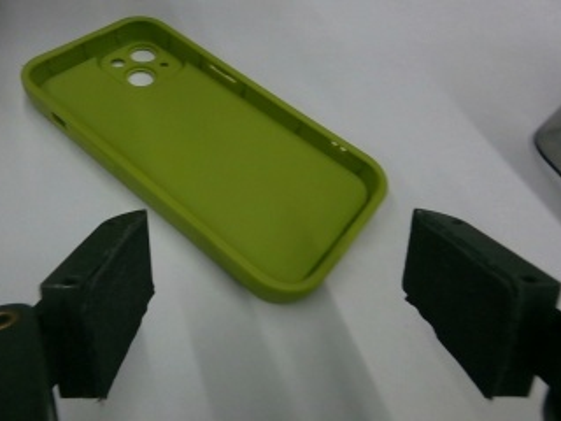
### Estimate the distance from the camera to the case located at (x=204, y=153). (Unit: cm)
16.2 cm

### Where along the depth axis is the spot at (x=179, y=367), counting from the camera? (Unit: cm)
11.5 cm

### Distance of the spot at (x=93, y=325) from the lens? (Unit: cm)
6.1 cm

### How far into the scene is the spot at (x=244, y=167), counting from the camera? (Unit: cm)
16.2 cm

